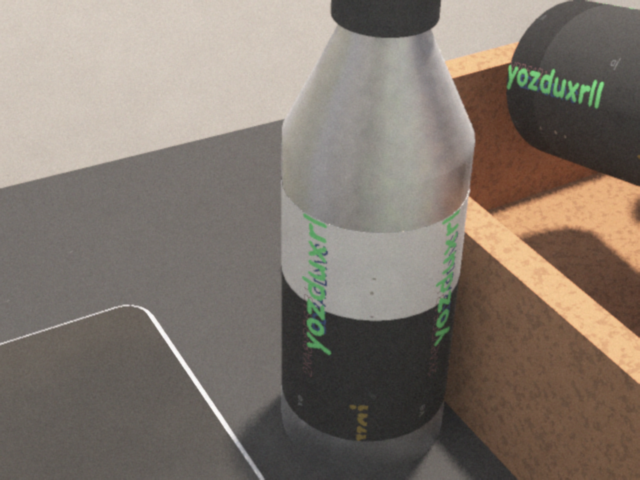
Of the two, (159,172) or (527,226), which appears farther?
(159,172)

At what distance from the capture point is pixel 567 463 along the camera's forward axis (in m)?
0.35

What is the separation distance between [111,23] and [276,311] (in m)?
0.52

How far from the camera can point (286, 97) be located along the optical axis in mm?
1018

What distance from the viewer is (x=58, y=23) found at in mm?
876

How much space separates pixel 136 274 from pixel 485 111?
6.20 inches

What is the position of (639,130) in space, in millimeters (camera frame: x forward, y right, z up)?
(367, 103, 35)

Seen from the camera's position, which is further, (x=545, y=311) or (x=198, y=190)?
(x=198, y=190)

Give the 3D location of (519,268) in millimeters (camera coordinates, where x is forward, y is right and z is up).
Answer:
(348, 61, -9)

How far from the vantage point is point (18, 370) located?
40.3 centimetres

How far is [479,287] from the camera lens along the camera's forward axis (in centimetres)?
36.5

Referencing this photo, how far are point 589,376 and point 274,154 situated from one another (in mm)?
248

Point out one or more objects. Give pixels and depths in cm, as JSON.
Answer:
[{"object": "bottle", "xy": [372, 238], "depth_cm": 32.2}]

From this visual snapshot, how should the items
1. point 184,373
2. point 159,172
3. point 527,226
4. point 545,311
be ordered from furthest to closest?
point 159,172
point 527,226
point 184,373
point 545,311

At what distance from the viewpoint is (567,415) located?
34.2 cm

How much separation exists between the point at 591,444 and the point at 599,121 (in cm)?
11.2

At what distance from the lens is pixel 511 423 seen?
37.1cm

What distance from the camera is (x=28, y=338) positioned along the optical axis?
417 mm
